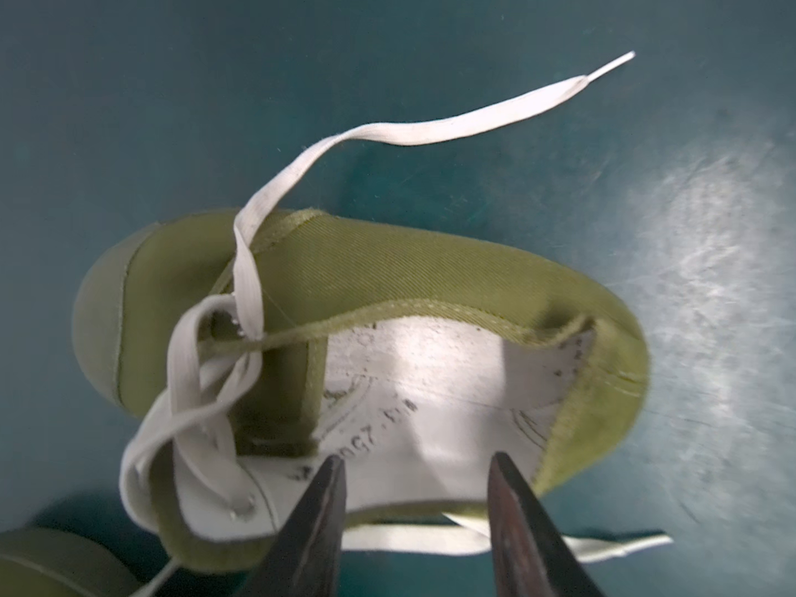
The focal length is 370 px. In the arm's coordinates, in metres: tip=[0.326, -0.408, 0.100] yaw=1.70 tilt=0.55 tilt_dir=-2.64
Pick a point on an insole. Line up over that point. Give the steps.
Insole: at (437, 395)
Going straight down, the gripper lands at: (447, 407)
Error right in the image ≈ -0.005 m
Error up in the image ≈ 0.004 m
Image right, in the arm's axes = (cos(yaw), sin(yaw)) = (cos(1.70), sin(1.70)) = (-0.129, 0.992)
Image up, in the arm's axes = (-sin(yaw), cos(yaw)) = (-0.992, -0.129)
Move = error right × image right + error up × image up = -0.005 × (-0.129, 0.992) + 0.004 × (-0.992, -0.129) = (-0.003, -0.005) m
New position = tip + move = (0.326, -0.408) + (-0.003, -0.005) = (0.323, -0.413) m
Length of the move = √((-0.003)² + (-0.005)²) = 0.006 m
Lined up already (within 0.02 m)? 0.006 < 0.02, so yes
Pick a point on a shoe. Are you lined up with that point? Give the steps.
Shoe: at (27, 568)
Going straight down, the gripper lands at: (447, 407)
Error right in the image ≈ -0.229 m
Error up in the image ≈ -0.095 m
Image right, in the arm's axes = (cos(yaw), sin(yaw)) = (cos(1.70), sin(1.70)) = (-0.129, 0.992)
Image up, in the arm's axes = (-sin(yaw), cos(yaw)) = (-0.992, -0.129)
Move = error right × image right + error up × image up = -0.229 × (-0.129, 0.992) + (-0.095) × (-0.992, -0.129) = (0.124, -0.215) m
New position = tip + move = (0.326, -0.408) + (0.124, -0.215) = (0.450, -0.623) m
Length of the move = √(0.124² + (-0.215)²) = 0.248 m
Lined up (within 0.02 m)? 0.248 ≥ 0.02, so no
